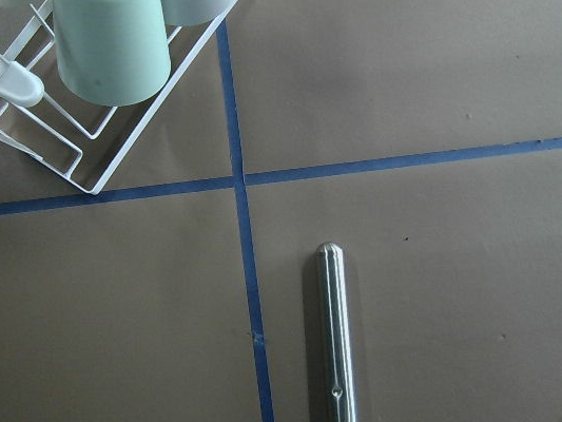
| estimated depth of the spot at pixel 523,10 (centimetres) | 44.7 |
| range the spot at pixel 277,141 to the spot at pixel 374,303 (centimetres) | 16.0 |
| the spot at pixel 481,349 z distance from camera (centimetres) | 41.5 |
| range the spot at pixel 523,10 to the spot at pixel 481,349 (centimetres) | 30.2 |
| viewer distance to the spot at pixel 374,303 (centimetres) | 41.4 |
| sensor-to-spot at pixel 239,59 distance (centimetres) | 42.9 |
| camera range to the spot at pixel 459,286 (centimetres) | 41.9 |
